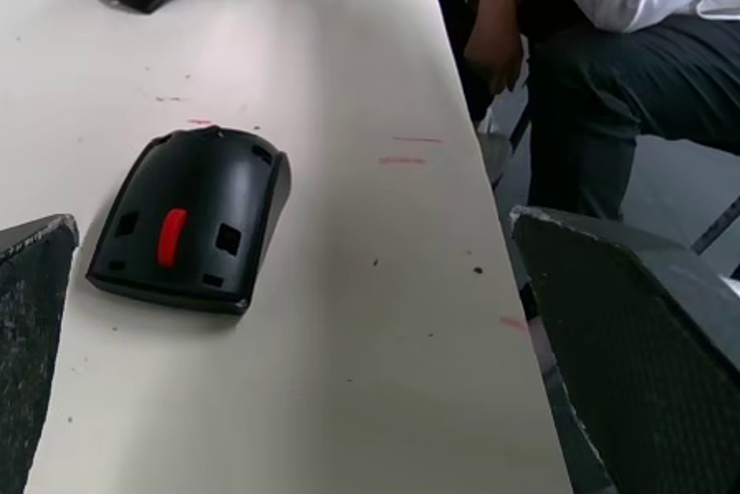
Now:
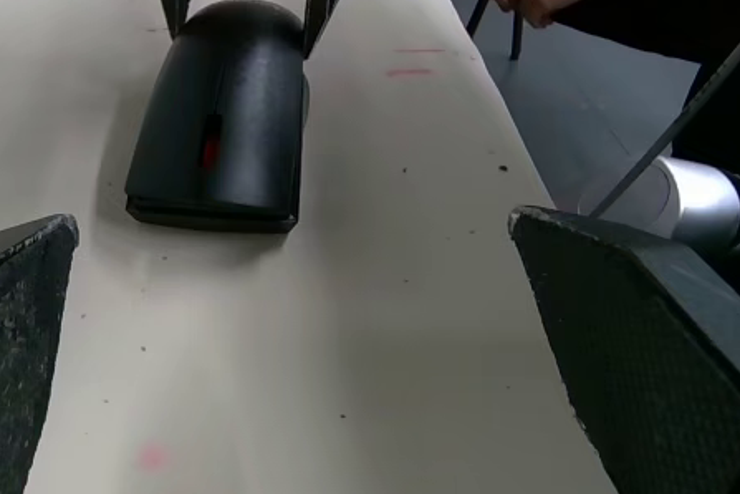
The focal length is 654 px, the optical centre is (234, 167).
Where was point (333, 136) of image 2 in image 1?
[311, 220]
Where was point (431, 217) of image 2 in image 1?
[391, 313]
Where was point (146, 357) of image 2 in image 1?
[76, 426]
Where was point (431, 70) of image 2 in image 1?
[425, 160]
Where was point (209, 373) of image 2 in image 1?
[132, 450]
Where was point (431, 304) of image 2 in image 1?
[371, 404]
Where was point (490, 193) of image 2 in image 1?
[459, 293]
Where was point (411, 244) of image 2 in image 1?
[365, 339]
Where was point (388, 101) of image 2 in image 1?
[375, 189]
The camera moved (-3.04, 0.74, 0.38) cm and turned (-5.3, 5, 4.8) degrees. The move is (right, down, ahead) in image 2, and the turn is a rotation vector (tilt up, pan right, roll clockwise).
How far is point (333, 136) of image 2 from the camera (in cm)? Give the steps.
Same point in image 1: (311, 220)
Lens distortion: small
Corrected for the turn = (311, 220) rotated by (5.3, -5, -4.8) degrees = (255, 155)
Shift in x = 255 - 333 = -78 px
Pixels from centre = 255 - 234 = 21 px
Depth = (focal length × move right - pixels from centre × move ahead) / shift = (654 × (-3.04) - 21 × 0.38) / (-78) = (-1988.16 - 7.98) / (-78) = -1996.14 / (-78) = 25.6 cm
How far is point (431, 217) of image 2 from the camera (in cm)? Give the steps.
Same point in image 1: (391, 313)
Lens distortion: small
Corrected for the turn = (391, 313) rotated by (5.3, -5, -4.8) degrees = (339, 238)
Shift in x = 339 - 431 = -92 px
Pixels from centre = 339 - 234 = 105 px
Depth = (focal length × move right - pixels from centre × move ahead) / shift = (654 × (-3.04) - 105 × 0.38) / (-92) = (-1988.16 - 39.9) / (-92) = -2028.06 / (-92) = 22.0 cm
